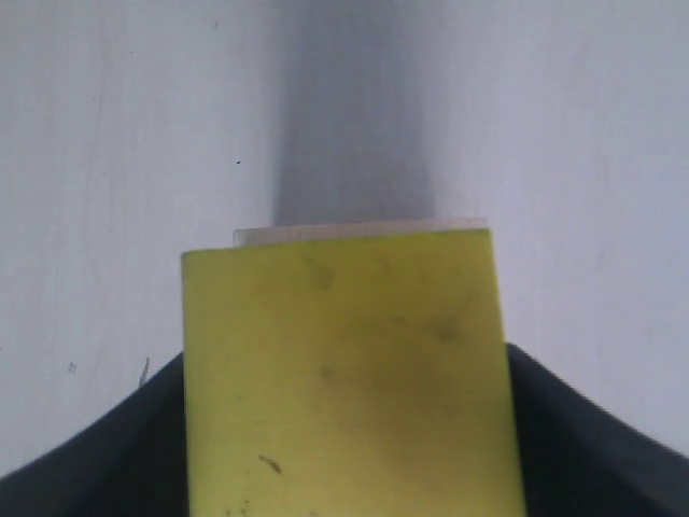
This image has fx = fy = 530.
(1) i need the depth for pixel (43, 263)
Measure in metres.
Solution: 0.243 m
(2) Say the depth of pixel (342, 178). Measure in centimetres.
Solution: 24.3 cm
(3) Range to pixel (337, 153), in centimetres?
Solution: 24.4 cm
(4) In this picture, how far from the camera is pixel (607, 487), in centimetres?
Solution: 8.0 cm
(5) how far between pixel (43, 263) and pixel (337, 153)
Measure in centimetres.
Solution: 14.2 cm
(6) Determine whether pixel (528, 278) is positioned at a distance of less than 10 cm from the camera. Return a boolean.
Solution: false
